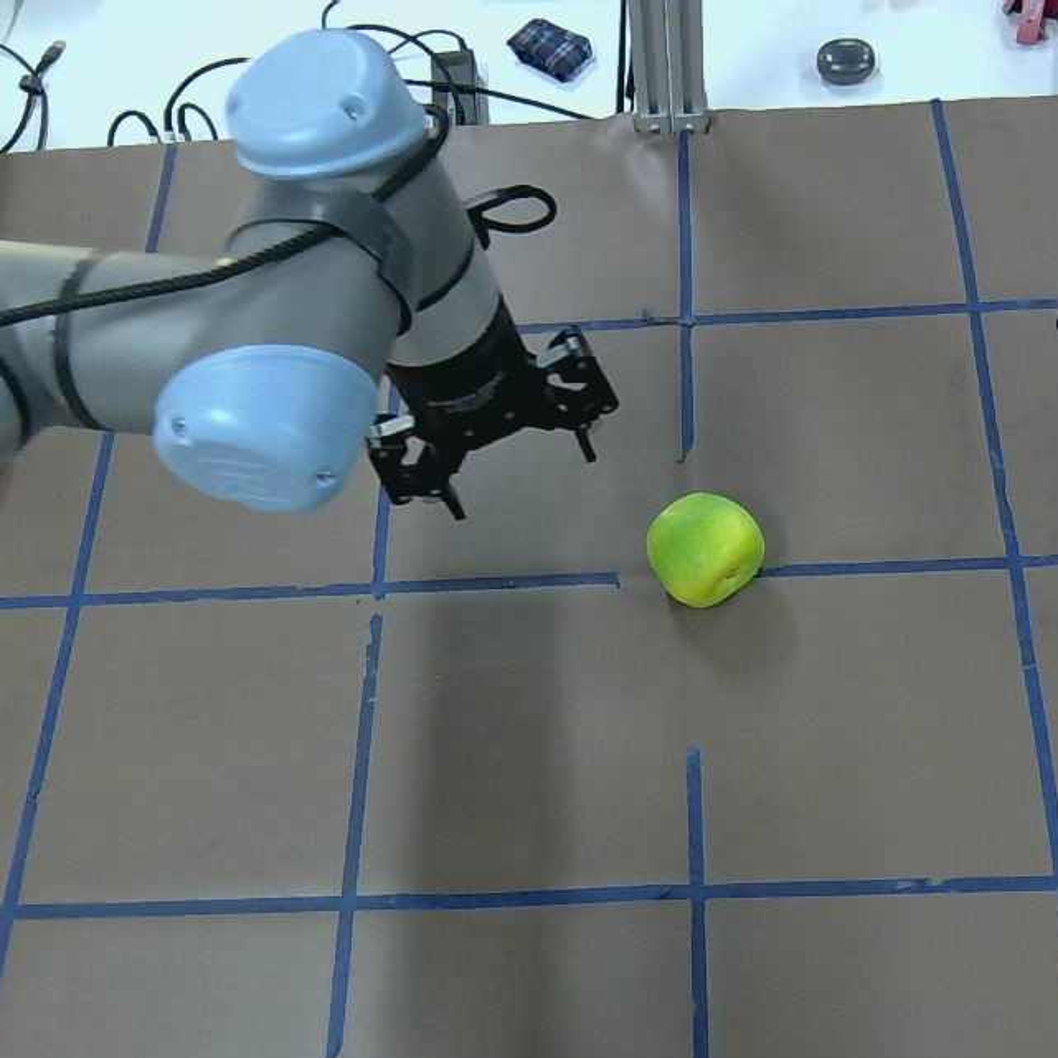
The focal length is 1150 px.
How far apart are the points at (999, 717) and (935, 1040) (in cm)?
22.6
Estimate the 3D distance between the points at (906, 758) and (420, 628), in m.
0.375
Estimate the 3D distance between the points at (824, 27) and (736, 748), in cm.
82.2
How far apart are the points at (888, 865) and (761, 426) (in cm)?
36.3
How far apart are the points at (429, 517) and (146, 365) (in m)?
0.131
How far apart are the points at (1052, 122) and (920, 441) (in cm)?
36.2
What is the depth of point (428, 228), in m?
0.484
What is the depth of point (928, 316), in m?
0.972
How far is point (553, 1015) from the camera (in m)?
0.759
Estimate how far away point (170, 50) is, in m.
1.271
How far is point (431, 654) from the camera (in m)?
0.867
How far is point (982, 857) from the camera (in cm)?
78.3
